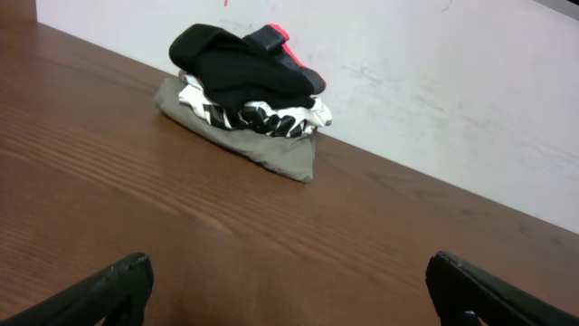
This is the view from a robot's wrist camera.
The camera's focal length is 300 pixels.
[INFO] the olive-grey cloth at (284, 154) left/right from fingers (cm): left by 1.0
[INFO] the black garment at (242, 75) left/right from fingers (cm): left by 7.0
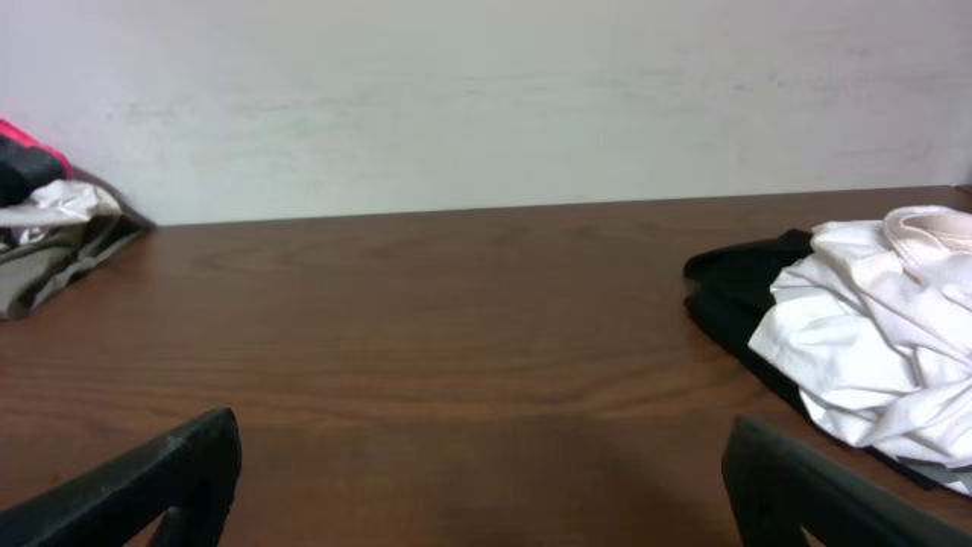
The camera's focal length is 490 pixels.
[INFO] the black garment at (731, 272) left/right from fingers (cm): right by 19.4
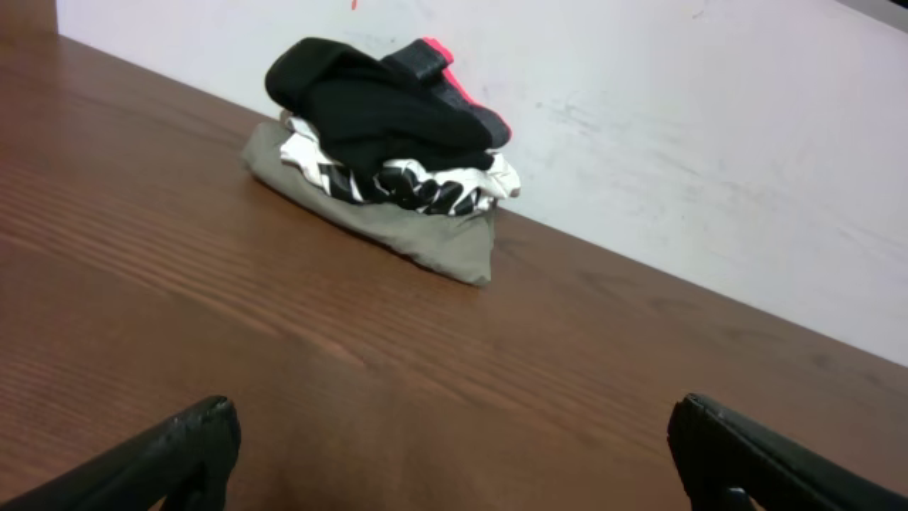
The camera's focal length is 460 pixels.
[INFO] the black garment at (379, 119) left/right from fingers (cm): left by 7.0
